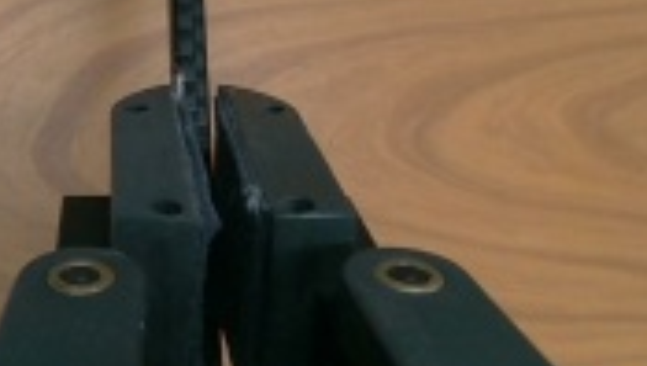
Query: How much further from the lens than the surface at (301,338) is the surface at (334,16)? (Unit: centimeters)
Result: 8.7cm
Query: Which lies at the greater depth: the surface at (286,164) or the surface at (482,234)?
Result: The surface at (482,234)
Query: Tell me if the surface at (619,353) is nearer to the camera than 30cm.
Result: Yes
Query: In this picture, how far from the camera is the surface at (386,101)? (Unit: centimeters)
Result: 16.9cm
Query: How far is the surface at (545,234) to the surface at (286,164)? (Unit: centimeters)
Result: 10.2cm
Query: how far is it the surface at (301,338) to the surface at (386,101)
(Unit: centimeters)
Result: 9.3cm
Query: Check whether the distance from the camera to the surface at (545,234) exceeds 30cm.
Result: No
